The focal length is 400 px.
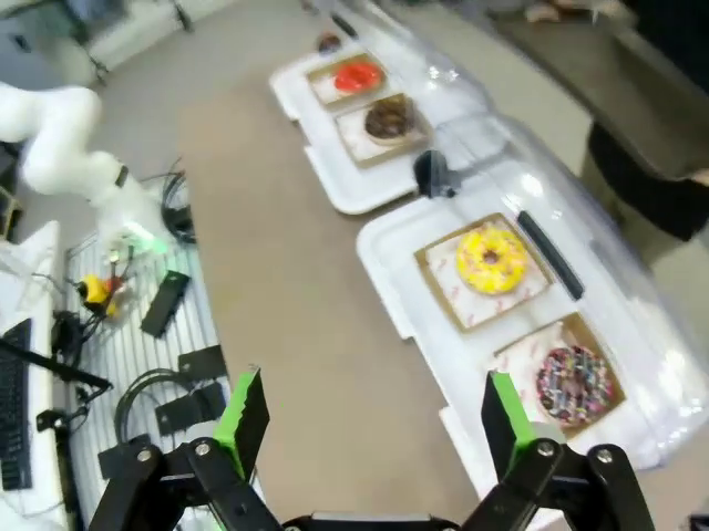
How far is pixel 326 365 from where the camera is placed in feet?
1.70

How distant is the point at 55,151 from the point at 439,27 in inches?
98.97

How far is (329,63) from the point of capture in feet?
2.60

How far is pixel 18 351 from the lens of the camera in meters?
0.45

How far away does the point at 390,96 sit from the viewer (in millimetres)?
685

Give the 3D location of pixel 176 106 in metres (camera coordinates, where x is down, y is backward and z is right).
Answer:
(-1.190, -2.465, -1.260)

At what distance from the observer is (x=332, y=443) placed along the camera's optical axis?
1.534 ft

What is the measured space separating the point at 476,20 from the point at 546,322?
103.44 inches

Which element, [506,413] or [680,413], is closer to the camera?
[506,413]

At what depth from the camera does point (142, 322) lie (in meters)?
0.78

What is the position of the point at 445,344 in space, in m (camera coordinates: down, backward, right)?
(0.087, -0.489, 0.113)

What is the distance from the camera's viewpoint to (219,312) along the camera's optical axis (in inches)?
23.26

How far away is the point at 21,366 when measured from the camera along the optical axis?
2.378 feet

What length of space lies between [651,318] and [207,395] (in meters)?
0.68

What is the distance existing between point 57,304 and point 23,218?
249.7cm

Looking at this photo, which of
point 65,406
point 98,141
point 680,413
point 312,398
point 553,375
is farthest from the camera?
point 98,141

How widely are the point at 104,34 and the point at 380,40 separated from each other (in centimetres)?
407.8

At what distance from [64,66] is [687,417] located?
4599 mm

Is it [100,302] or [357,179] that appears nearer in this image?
[357,179]

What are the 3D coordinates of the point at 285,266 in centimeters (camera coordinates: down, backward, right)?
(-1.4, -60.3, -10.7)

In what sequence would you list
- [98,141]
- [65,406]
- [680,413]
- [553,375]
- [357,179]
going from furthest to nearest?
[98,141] → [65,406] → [357,179] → [553,375] → [680,413]

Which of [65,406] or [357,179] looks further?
[65,406]

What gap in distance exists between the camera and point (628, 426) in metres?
0.38
